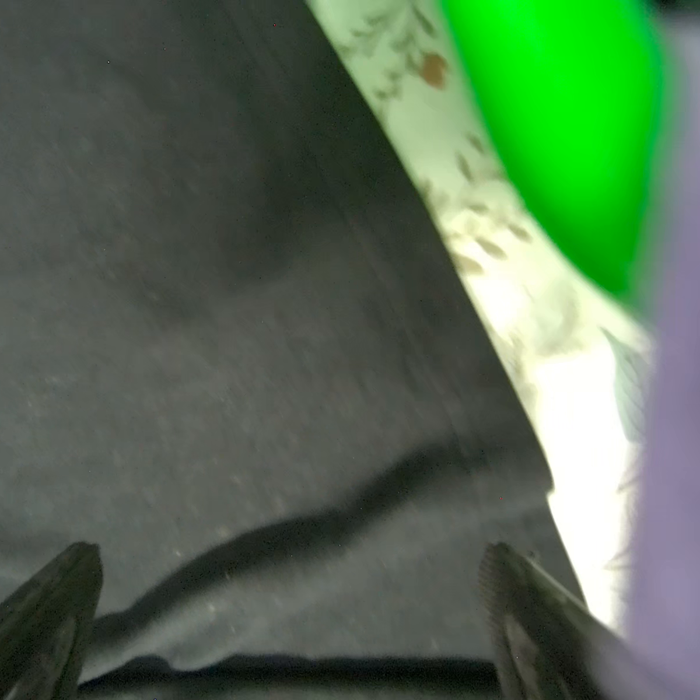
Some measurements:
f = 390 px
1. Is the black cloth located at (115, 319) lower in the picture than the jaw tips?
no
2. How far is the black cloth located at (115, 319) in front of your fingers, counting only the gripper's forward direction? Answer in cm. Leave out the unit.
9.0
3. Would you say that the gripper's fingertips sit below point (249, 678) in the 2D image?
no
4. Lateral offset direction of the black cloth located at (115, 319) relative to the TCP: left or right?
left
